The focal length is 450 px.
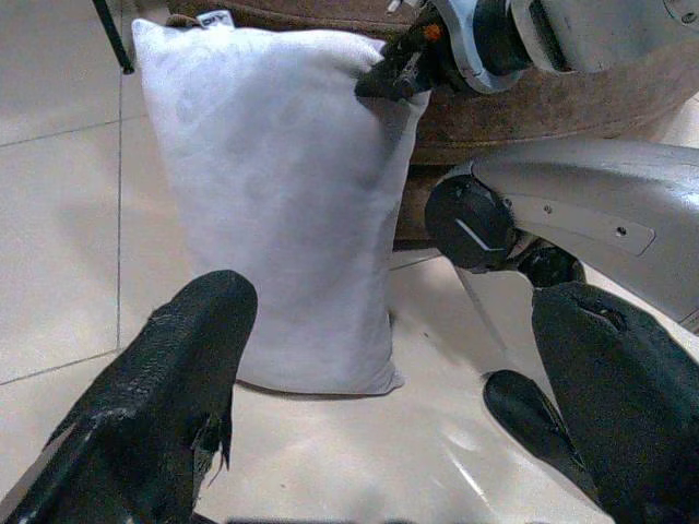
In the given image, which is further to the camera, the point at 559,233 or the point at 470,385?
the point at 470,385

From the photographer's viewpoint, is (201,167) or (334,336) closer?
(201,167)

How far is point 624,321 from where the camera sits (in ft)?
0.257

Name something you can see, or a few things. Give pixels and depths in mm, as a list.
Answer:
- pillow (274,197): 384 mm

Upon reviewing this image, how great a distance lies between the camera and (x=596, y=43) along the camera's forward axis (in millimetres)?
214

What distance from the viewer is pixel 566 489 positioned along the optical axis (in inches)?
21.10

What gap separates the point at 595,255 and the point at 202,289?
29.1 cm

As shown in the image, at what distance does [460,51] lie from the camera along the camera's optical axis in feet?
0.883

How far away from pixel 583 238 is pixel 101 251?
2.286 feet

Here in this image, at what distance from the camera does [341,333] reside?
49.4cm

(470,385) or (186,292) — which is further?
(470,385)

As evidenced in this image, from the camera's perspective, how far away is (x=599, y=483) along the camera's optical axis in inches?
3.12

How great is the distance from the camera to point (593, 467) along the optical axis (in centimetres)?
8.1

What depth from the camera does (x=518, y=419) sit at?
1.827 ft

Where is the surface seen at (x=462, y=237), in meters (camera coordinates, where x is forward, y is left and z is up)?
(0.375, -0.091, 0.021)

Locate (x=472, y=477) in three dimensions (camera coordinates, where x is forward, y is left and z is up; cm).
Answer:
(53.6, -14.2, -26.0)

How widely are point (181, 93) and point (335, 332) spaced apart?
279 mm

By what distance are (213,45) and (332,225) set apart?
177 millimetres
